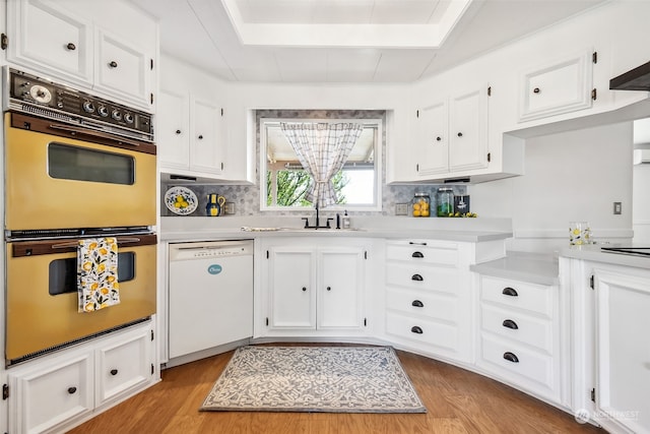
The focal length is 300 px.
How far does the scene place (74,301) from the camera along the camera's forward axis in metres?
1.46

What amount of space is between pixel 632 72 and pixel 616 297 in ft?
3.30

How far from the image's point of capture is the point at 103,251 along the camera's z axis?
1526mm

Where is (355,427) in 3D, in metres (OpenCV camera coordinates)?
(0.16, 1.07, 1.51)

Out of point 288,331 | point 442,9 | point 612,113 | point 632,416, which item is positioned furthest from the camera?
point 288,331

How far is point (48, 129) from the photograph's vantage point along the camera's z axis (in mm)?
1357

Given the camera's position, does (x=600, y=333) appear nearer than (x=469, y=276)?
Yes

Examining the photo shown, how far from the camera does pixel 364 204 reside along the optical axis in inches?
120

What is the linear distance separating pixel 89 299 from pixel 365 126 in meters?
2.60

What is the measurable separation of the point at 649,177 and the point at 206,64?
5226 mm

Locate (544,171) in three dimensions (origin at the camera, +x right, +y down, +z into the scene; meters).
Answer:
(1.90, -0.39, 2.57)

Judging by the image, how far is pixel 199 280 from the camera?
2.12 meters

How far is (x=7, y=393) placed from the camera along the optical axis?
1.26m

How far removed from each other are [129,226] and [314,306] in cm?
142

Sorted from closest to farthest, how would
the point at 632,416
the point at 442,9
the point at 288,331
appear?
the point at 632,416, the point at 442,9, the point at 288,331

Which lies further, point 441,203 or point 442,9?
point 441,203

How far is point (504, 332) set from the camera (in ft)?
6.04

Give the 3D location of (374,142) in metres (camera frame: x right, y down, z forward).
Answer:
(0.51, -0.77, 3.08)

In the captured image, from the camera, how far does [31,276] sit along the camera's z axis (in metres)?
1.32

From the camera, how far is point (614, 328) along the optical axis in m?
1.36

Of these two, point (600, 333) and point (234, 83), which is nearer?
point (600, 333)

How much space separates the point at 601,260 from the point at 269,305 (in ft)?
6.84

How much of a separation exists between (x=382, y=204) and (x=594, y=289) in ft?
5.78
